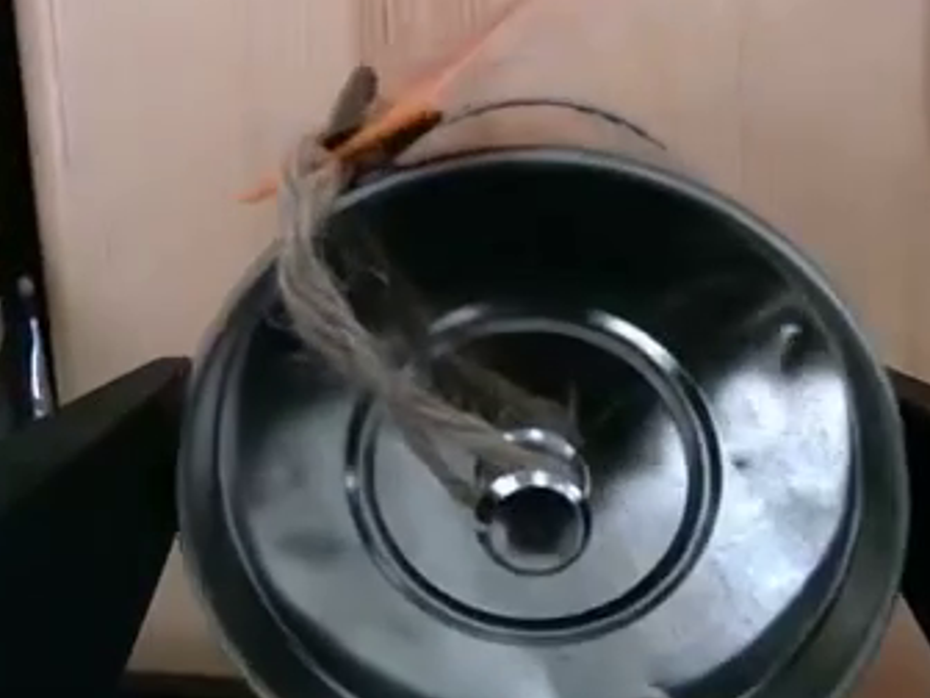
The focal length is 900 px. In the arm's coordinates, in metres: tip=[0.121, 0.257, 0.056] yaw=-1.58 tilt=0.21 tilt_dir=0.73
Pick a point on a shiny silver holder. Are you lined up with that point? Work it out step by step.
Shiny silver holder: at (538, 447)
Going straight down, the gripper lands at: (530, 403)
Gap right in the image ≈ 0.002 m
Gap up in the image ≈ 0.007 m, ignoring height (the point only appears below the landing spot because of the viewpoint)
Image right, in the arm's axes = (cos(yaw), sin(yaw)) = (cos(-1.58), sin(-1.58)) = (-0.009, -1.000)
Image up, in the arm's axes = (-sin(yaw), cos(yaw)) = (1.000, -0.009)
Move = gap right · image right + gap up · image up = 0.002 · (-0.009, -1.000) + 0.007 · (1.000, -0.009) = (0.007, -0.002) m
Target = tip + move = (0.121, 0.257) + (0.007, -0.002) = (0.128, 0.255) m
Distance to move = √(0.007² + (-0.002)²) = 0.007 m
Lined up (within 0.02 m)? 0.007 < 0.02, so yes
